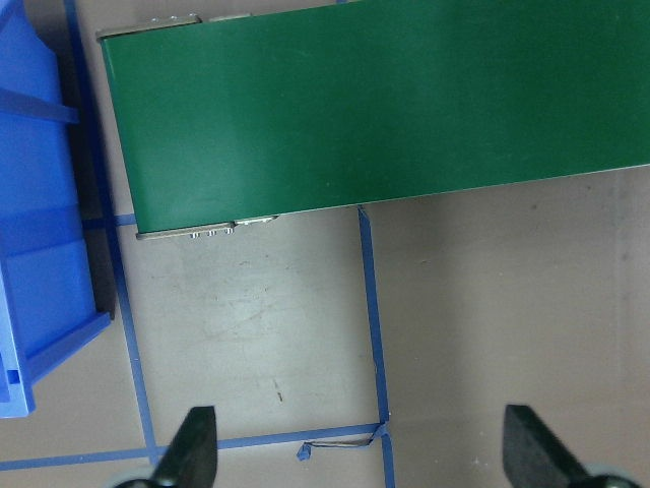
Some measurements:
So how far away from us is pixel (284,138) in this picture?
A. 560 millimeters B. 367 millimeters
B.
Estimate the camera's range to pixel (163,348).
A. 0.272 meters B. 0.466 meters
B.
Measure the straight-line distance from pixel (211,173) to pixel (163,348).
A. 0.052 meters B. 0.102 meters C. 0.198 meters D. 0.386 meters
C.
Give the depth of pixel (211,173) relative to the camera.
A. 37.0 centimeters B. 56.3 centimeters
A.
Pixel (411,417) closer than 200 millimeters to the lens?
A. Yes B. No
B.
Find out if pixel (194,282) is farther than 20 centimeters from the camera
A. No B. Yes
B.
